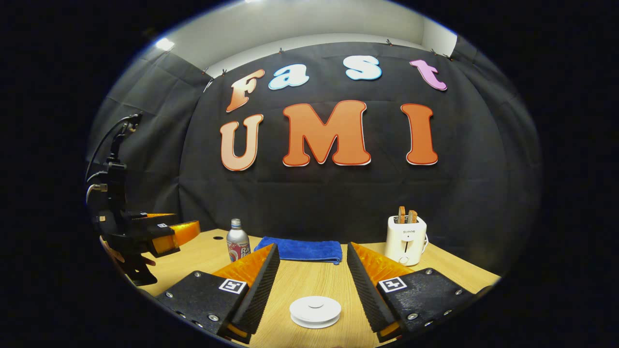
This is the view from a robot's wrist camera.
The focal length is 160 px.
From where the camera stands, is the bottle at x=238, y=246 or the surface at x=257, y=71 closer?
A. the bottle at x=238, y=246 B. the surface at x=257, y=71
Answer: A. the bottle at x=238, y=246
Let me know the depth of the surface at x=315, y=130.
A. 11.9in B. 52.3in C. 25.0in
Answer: C. 25.0in
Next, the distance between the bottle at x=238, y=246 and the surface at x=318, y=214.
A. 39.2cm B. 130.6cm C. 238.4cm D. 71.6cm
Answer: A. 39.2cm
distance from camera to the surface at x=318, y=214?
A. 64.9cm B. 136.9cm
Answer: A. 64.9cm
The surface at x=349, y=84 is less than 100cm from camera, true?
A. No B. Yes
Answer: B. Yes
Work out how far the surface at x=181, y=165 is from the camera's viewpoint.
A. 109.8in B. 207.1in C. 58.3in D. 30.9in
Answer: D. 30.9in
